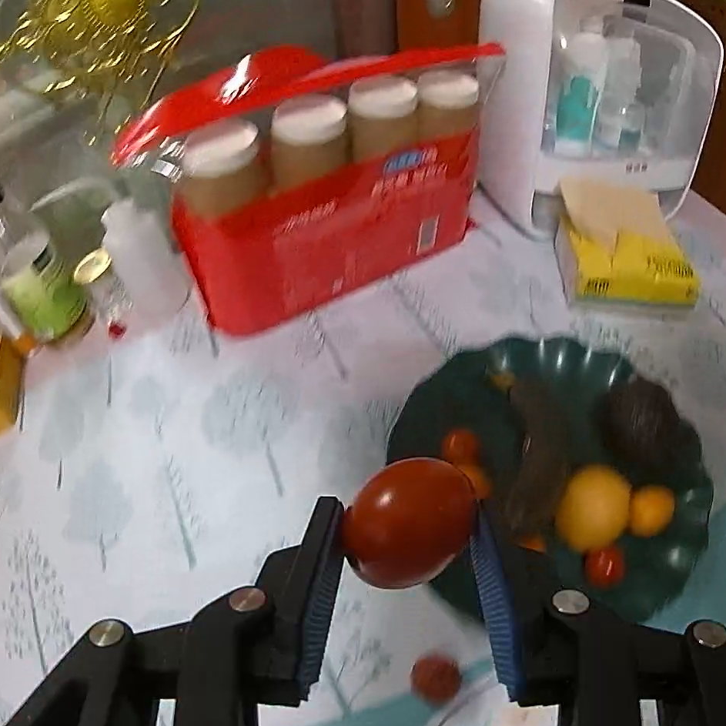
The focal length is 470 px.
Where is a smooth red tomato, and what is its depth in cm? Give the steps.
Location: (409, 522)
Edges: (355, 570), (464, 472)
Apparent size = √((464 - 355)² + (570 - 472)²) = 147 px
Physical size ≈ 3.5 cm
Distance from the camera = focal length · physical size / apparent size = 470 · 3.5 / 147 = 11.2 cm
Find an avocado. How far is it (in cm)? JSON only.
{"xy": [647, 419], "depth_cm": 28.8}
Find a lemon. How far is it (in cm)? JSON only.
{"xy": [594, 506], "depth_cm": 26.4}
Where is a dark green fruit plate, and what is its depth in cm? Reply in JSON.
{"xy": [697, 487], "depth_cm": 29.1}
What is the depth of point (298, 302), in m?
0.412
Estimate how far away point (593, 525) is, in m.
0.264
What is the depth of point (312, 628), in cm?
7.4
